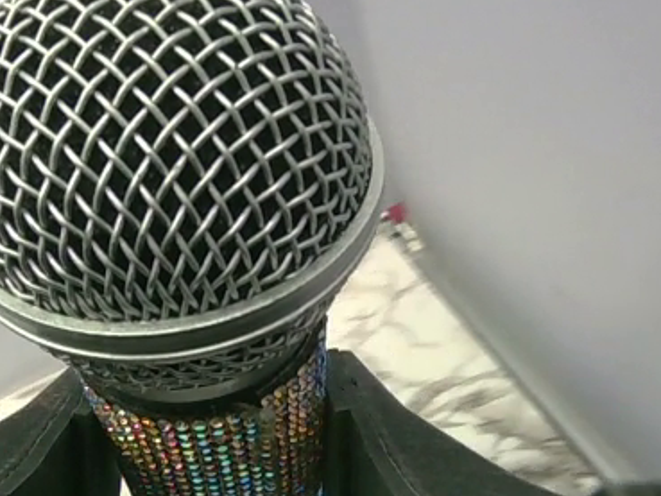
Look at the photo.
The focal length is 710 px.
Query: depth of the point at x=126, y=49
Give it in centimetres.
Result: It's 6.9 cm away.
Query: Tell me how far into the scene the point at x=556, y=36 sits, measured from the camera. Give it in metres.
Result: The depth is 0.404 m.
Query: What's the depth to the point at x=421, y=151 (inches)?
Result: Roughly 25.6 in from the viewpoint.
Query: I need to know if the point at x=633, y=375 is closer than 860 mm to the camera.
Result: Yes
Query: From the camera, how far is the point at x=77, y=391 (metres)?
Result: 0.110 m or so.
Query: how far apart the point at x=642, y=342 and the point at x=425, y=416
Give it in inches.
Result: 6.8 in
